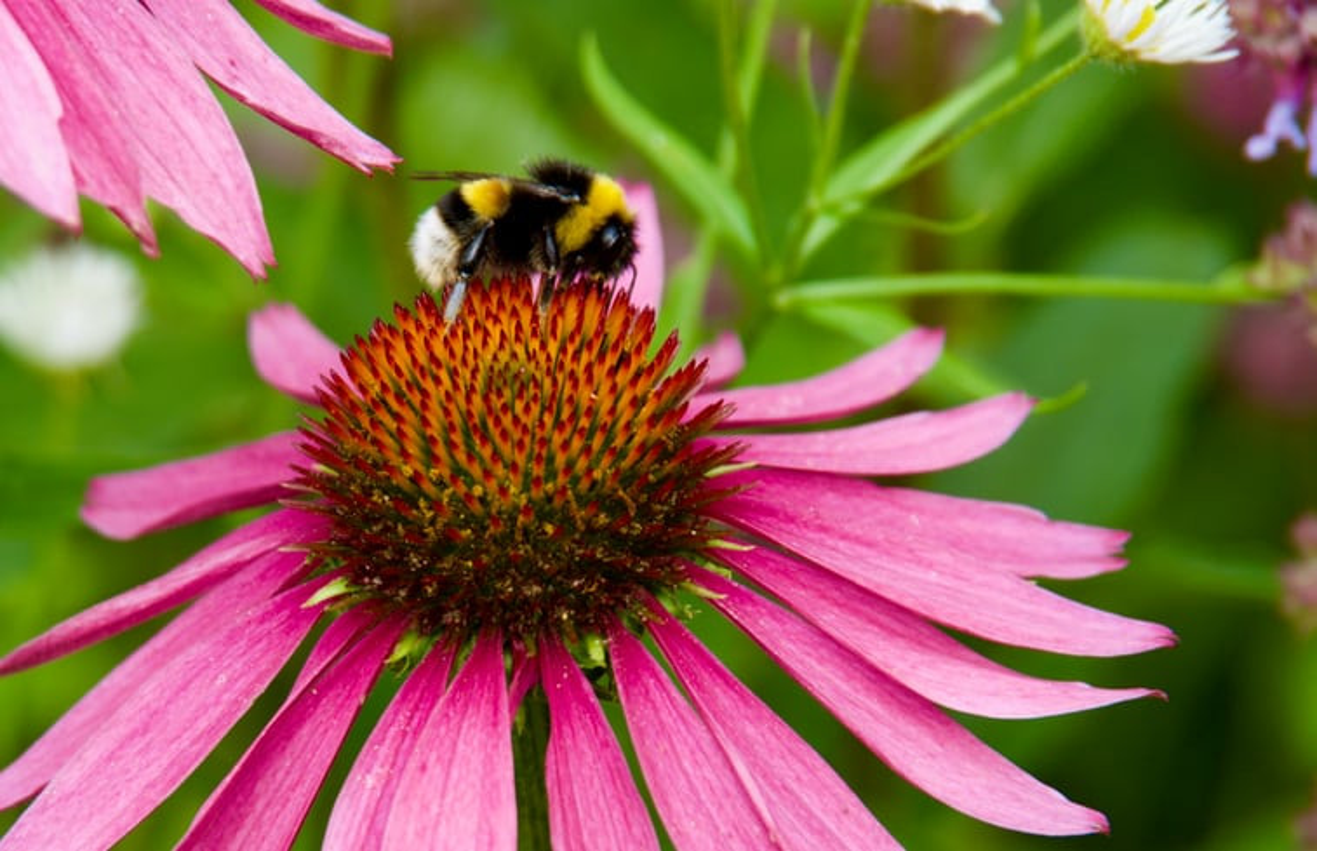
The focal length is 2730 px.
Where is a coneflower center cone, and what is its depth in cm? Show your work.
Pixel: (512, 463)
Edge pixels: (300, 477), (731, 453)
Span in pixels = sqrt((731 - 300)**2 + (477 - 453)**2) = 432 px
Actual span ~ 3.2 cm
Depth = focal length * actual span / span in pixels = 2730 * 3.2 / 432 = 20.2 cm
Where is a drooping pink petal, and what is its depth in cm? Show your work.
Pixel: (924, 571)
Edge pixels: (722, 481), (1168, 644)
Span in pixels = sqrt((1168 - 722)**2 + (644 - 481)**2) = 475 px
Actual span ~ 3.5 cm
Depth = focal length * actual span / span in pixels = 2730 * 3.5 / 475 = 20.1 cm
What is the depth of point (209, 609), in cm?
20.3
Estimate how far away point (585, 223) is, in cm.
21.7
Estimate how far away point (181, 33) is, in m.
0.180
